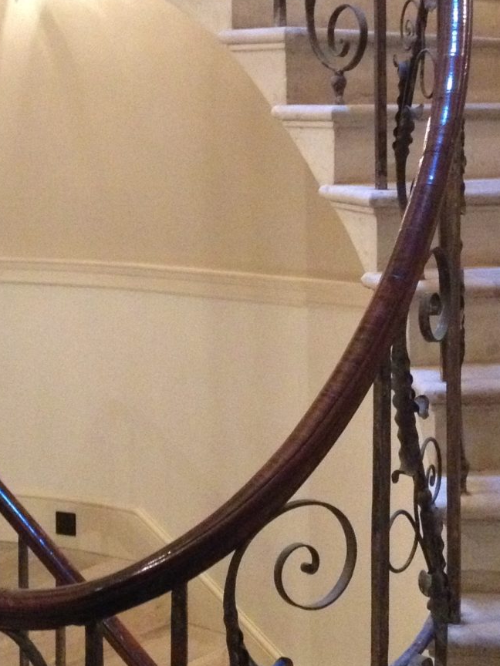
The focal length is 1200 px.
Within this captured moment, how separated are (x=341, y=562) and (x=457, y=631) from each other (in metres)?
2.57

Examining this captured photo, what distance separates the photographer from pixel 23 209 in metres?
5.09

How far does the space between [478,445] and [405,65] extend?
0.70 meters

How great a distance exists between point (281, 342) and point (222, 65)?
1.08 m

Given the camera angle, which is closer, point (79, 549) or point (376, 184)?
point (376, 184)

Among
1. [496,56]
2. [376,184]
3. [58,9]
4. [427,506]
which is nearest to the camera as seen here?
[427,506]

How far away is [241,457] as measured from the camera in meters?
4.71

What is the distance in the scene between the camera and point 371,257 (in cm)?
230

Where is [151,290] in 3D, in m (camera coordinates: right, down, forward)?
(-0.40, -0.18, 4.90)

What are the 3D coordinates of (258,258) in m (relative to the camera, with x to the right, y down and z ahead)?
(0.03, -0.29, 4.59)

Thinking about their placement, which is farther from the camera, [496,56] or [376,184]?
[496,56]

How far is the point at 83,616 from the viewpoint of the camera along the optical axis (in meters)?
1.30

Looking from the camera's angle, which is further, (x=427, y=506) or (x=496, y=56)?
(x=496, y=56)

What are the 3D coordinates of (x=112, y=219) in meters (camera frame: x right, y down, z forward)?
(-0.57, -0.47, 4.94)

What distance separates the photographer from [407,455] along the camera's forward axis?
1628 millimetres

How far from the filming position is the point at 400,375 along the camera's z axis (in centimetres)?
160

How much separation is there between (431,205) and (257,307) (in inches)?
120

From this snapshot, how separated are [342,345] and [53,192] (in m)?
1.49

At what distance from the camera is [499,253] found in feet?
8.07

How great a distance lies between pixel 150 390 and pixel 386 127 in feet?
9.10

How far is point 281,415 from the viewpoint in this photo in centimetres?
458

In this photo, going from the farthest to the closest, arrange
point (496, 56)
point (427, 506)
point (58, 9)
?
point (58, 9)
point (496, 56)
point (427, 506)

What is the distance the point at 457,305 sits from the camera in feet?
5.91
